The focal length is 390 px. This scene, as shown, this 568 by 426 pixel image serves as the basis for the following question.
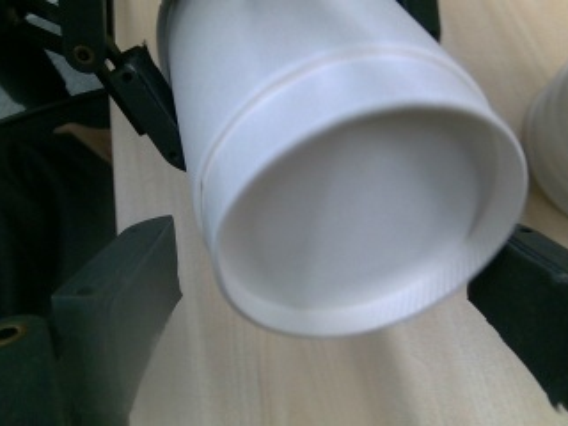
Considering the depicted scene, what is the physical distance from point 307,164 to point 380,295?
0.039 m

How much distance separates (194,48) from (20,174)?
228mm

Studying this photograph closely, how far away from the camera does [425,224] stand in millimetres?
77

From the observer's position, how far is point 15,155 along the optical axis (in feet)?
0.859

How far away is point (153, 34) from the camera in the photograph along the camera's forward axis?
22.4cm

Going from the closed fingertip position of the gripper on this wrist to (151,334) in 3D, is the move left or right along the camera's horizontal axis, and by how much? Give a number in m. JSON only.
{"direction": "left", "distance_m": 0.036}

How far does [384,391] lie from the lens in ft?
0.509

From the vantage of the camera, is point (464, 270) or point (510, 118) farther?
point (510, 118)

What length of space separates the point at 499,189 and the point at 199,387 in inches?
5.71

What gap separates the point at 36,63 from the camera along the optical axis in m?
0.399

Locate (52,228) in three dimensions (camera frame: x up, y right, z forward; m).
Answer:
(-0.009, -0.142, 0.236)

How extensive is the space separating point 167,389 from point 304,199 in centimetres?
13.8

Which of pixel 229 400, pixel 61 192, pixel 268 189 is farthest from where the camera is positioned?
pixel 61 192

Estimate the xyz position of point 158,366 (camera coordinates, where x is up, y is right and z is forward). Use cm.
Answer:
(-6.8, -5.5, 17.0)

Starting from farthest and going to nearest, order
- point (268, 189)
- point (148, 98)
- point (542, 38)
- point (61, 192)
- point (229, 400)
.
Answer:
point (61, 192) > point (542, 38) > point (229, 400) > point (148, 98) > point (268, 189)

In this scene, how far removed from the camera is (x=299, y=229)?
71 millimetres

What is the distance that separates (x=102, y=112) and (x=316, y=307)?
1.193ft

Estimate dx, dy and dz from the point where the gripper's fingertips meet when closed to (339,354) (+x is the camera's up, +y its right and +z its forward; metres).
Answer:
(-0.051, 0.013, 0.049)

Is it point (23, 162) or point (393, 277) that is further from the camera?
point (23, 162)

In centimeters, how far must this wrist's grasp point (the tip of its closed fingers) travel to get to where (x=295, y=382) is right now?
7.9

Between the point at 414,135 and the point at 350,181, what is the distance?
1.3cm

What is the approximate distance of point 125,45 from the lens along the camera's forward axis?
0.734 ft

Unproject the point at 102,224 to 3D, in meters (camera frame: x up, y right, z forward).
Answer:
(-0.007, -0.118, 0.250)

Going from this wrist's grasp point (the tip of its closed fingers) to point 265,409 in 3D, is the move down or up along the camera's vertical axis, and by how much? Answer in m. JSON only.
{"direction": "down", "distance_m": 0.073}

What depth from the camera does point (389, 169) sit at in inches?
2.61

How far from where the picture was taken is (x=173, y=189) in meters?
0.192

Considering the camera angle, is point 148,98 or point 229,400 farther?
point 229,400
